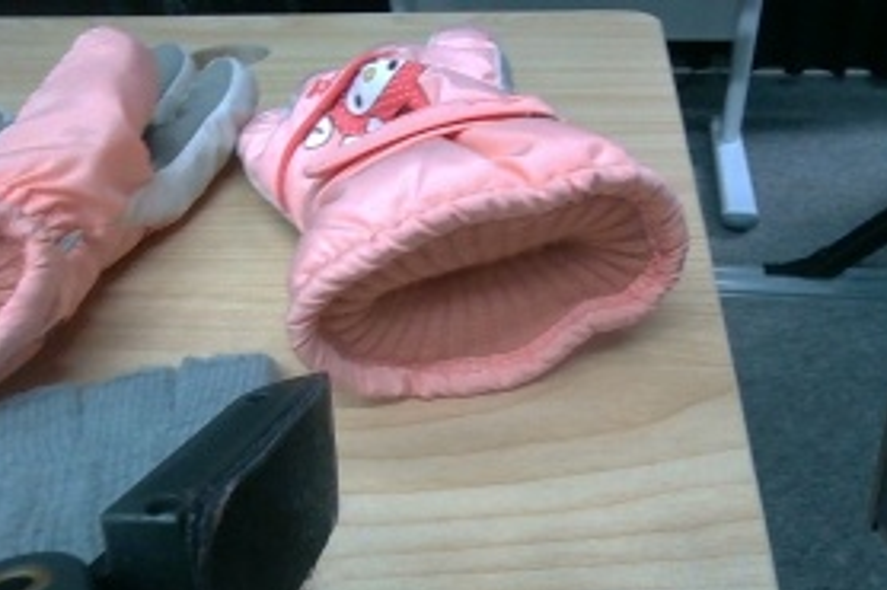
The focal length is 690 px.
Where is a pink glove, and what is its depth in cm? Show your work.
Location: (492, 247)
Edges: (296, 259), (637, 164)
Size in pixels = sqrt((637 - 296)**2 + (259 - 164)**2) = 354 px
Actual size ~ 7.9 cm
Distance = focal length * actual size / size in pixels = 690 * 7.9 / 354 = 15.4 cm
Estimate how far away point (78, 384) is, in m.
0.188
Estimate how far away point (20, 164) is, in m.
0.195
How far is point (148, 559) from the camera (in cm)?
6.1
